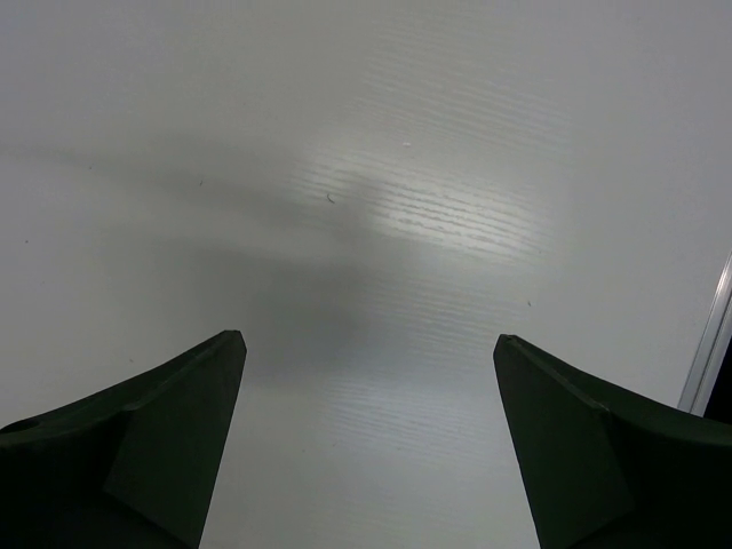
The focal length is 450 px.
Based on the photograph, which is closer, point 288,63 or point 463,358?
point 288,63

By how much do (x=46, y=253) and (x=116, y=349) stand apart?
68 mm

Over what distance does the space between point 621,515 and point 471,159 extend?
0.713ft

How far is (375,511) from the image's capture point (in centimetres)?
29.6

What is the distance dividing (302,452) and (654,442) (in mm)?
253

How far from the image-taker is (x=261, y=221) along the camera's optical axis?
26.2 centimetres

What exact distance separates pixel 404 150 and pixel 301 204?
0.067 m

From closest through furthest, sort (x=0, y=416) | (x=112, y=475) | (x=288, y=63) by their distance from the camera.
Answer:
(x=112, y=475) < (x=288, y=63) < (x=0, y=416)

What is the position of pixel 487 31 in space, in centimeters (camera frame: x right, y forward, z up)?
(6.4, 25.0, 13.9)

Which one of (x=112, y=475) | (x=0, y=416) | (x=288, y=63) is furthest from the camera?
(x=0, y=416)

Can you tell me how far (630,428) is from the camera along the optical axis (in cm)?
7.3

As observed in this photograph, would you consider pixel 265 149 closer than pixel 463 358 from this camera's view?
Yes

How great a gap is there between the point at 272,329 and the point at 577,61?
0.236 meters

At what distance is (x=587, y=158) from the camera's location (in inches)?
10.38

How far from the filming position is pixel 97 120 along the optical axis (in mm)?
249

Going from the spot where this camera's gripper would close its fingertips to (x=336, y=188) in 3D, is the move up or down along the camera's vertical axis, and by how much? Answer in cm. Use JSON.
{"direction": "up", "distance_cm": 7.5}

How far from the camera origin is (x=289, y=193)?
26.0 centimetres

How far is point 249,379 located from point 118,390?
18.9 centimetres

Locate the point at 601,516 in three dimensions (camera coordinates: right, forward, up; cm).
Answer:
(4.1, 8.1, -4.3)

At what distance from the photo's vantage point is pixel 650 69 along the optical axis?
257mm

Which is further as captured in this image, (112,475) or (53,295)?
(53,295)

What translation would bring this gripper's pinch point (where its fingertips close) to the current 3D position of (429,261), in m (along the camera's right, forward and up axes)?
(0.036, 0.121, 0.033)

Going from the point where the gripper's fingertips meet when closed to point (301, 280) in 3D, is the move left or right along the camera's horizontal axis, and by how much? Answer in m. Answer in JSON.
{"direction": "left", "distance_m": 0.041}

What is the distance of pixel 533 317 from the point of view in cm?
27.8

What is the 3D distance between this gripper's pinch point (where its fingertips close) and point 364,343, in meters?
0.129

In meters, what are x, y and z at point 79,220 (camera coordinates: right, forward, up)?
(-0.171, 0.258, 0.035)

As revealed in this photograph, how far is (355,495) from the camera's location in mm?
293
